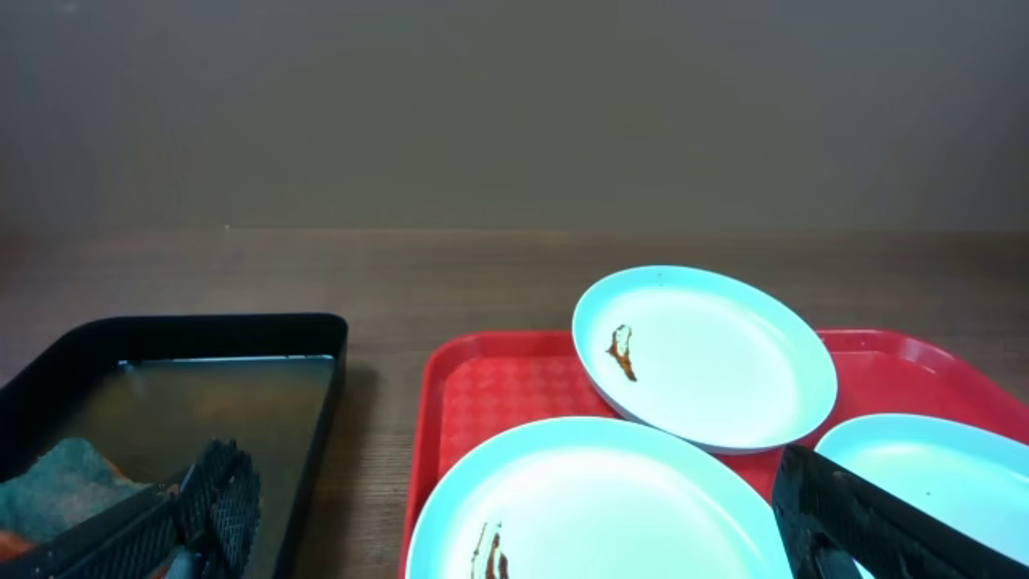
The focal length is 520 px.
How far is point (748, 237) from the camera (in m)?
0.620
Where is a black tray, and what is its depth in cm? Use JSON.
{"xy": [148, 385], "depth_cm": 35.3}
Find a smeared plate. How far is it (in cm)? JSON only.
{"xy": [602, 500], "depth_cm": 28.7}
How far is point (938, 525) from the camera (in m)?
0.065
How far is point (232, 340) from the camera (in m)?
0.378
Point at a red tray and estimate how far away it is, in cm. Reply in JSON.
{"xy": [505, 377], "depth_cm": 37.7}
